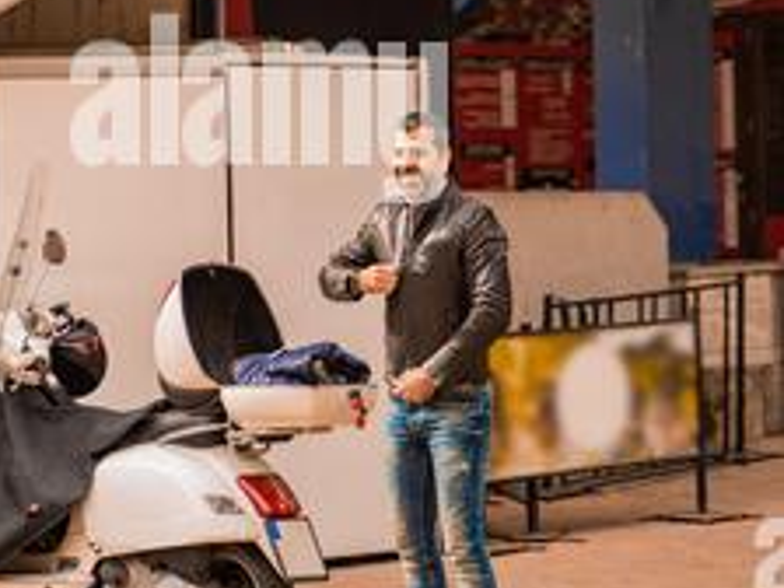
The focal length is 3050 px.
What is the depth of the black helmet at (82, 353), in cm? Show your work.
Edges: (80, 317), (79, 398)
Physical size ≈ 29.5 cm
Size in the image = sqrt((80 - 79)^2 + (398 - 317)^2) = 81 px
Depth = focal length * physical size / size in the image = 3050 * 29.5 / 81 = 1110.8 cm
